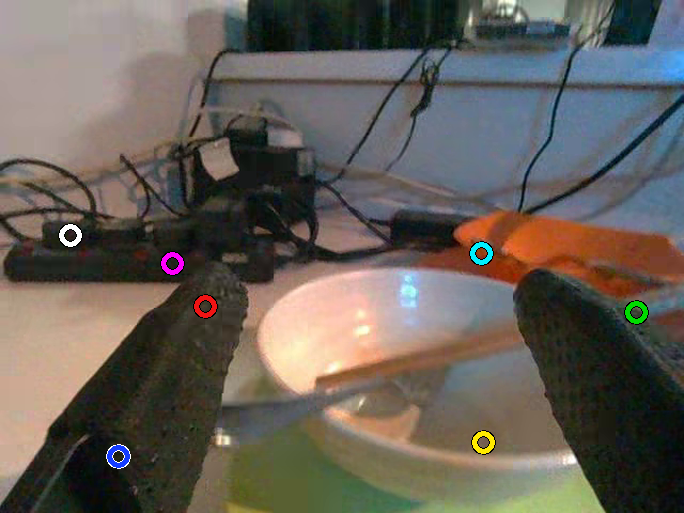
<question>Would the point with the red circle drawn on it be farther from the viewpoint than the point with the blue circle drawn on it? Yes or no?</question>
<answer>Yes.</answer>
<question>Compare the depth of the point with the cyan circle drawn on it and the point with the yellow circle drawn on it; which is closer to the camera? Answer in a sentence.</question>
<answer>That's the point with the yellow circle drawn on it.</answer>
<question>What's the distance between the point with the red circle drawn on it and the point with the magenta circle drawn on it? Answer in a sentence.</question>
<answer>They're about 0.355 meters apart.</answer>
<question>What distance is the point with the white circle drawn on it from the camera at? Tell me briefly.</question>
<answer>Looks like 0.414 meters.</answer>
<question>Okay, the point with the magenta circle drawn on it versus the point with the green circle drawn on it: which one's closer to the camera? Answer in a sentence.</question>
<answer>Closer: the point with the green circle drawn on it</answer>
